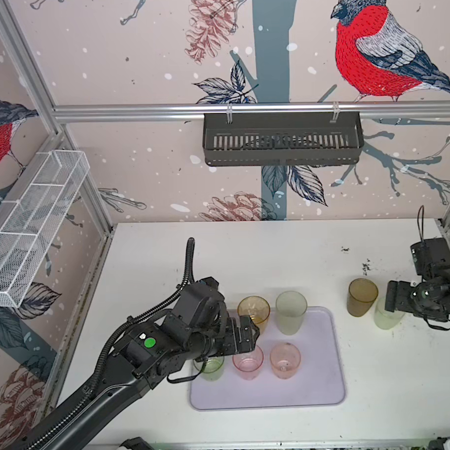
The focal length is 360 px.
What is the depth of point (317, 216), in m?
1.255
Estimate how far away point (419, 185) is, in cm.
115.8
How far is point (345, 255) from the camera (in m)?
1.154
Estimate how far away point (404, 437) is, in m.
0.801
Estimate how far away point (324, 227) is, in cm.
122.2
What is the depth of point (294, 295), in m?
0.916
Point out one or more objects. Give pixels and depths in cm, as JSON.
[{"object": "tall pale green textured glass", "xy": [289, 314], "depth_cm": 93.5}]
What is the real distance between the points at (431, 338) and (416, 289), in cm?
32.0
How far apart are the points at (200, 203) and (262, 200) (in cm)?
21.0
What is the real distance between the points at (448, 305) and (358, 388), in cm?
38.0
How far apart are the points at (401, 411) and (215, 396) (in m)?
0.438
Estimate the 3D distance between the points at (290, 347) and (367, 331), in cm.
24.7
